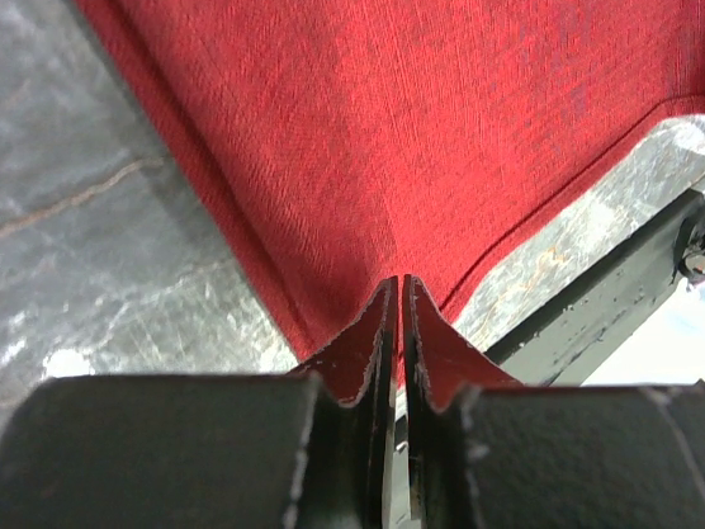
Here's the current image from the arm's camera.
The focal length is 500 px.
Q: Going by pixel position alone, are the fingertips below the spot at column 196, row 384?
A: No.
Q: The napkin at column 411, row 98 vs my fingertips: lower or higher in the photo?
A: Higher.
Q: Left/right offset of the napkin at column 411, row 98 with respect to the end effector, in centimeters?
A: Right 0.4 centimeters.
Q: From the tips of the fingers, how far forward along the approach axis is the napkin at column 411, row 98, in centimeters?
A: Roughly 3.8 centimeters.
